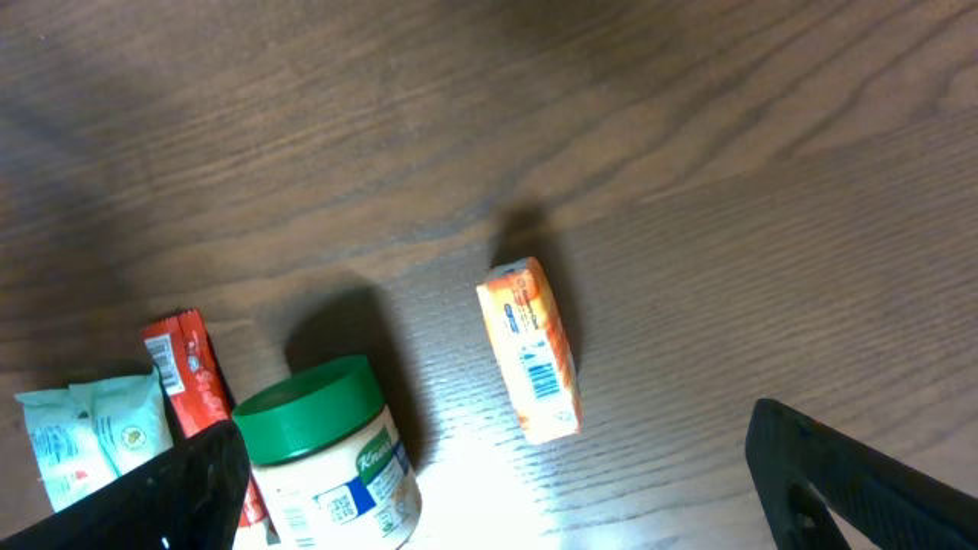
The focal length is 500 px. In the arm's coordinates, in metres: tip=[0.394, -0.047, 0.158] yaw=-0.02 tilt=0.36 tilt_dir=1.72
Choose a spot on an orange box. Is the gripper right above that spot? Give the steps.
Orange box: at (524, 327)
Where the gripper would land: (502, 336)
Gap right in the picture ≈ 0.010 m
Gap up in the picture ≈ 0.004 m
Picture right, in the arm's axes = (cos(yaw), sin(yaw)) = (cos(-0.02), sin(-0.02)) = (1.000, -0.020)
Picture up, in the arm's axes = (-sin(yaw), cos(yaw)) = (0.020, 1.000)
Move = gap right × picture right + gap up × picture up = 0.010 × (1.000, -0.020) + 0.004 × (0.020, 1.000) = (0.010, 0.004) m
Goal = tip + move = (0.394, -0.047) + (0.010, 0.004) = (0.404, -0.043) m
Length of the move = √(0.010² + 0.004²) = 0.011 m
Lined up (within 0.02 m)? 0.011 < 0.02, so yes
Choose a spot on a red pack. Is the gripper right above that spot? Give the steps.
Red pack: at (174, 336)
Where the gripper would land: (502, 336)
Gap right in the picture ≈ -0.179 m
Gap up in the picture ≈ -0.014 m
Picture right, in the arm's axes = (cos(yaw), sin(yaw)) = (cos(-0.02), sin(-0.02)) = (1.000, -0.020)
Picture up, in the arm's axes = (-sin(yaw), cos(yaw)) = (0.020, 1.000)
Move = gap right × picture right + gap up × picture up = -0.179 × (1.000, -0.020) + (-0.014) × (0.020, 1.000) = (-0.179, -0.010) m
Goal = tip + move = (0.394, -0.047) + (-0.179, -0.010) = (0.215, -0.057) m
Length of the move = √((-0.179)² + (-0.010)²) = 0.179 m
Lined up (within 0.02 m)? 0.179 ≥ 0.02, so no
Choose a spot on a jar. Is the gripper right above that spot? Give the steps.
Jar: at (330, 466)
Where the gripper would land: (502, 336)
Gap right in the picture ≈ -0.071 m
Gap up in the picture ≈ -0.055 m
Picture right, in the arm's axes = (cos(yaw), sin(yaw)) = (cos(-0.02), sin(-0.02)) = (1.000, -0.020)
Picture up, in the arm's axes = (-sin(yaw), cos(yaw)) = (0.020, 1.000)
Move = gap right × picture right + gap up × picture up = -0.071 × (1.000, -0.020) + (-0.055) × (0.020, 1.000) = (-0.072, -0.054) m
Goal = tip + move = (0.394, -0.047) + (-0.072, -0.054) = (0.322, -0.101) m
Length of the move = √((-0.072)² + (-0.054)²) = 0.090 m
Lined up (within 0.02 m)? 0.090 ≥ 0.02, so no
